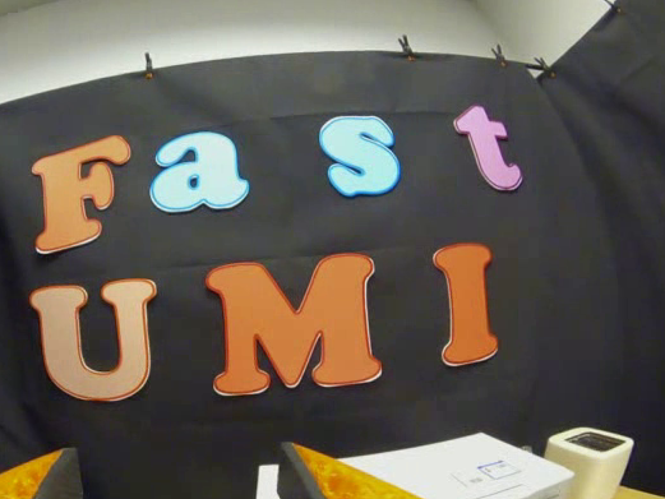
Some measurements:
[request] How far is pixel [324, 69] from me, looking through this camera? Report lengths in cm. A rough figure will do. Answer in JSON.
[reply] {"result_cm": 108}
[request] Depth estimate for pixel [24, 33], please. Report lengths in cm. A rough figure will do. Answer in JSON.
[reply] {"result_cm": 142}
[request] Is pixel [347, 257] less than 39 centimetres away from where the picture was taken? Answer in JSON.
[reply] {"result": false}
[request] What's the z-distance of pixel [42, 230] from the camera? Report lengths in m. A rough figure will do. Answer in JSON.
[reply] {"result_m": 0.80}
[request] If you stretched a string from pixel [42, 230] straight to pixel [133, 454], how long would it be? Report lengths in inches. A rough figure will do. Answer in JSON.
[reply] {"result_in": 26}
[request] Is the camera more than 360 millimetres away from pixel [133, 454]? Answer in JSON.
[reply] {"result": true}
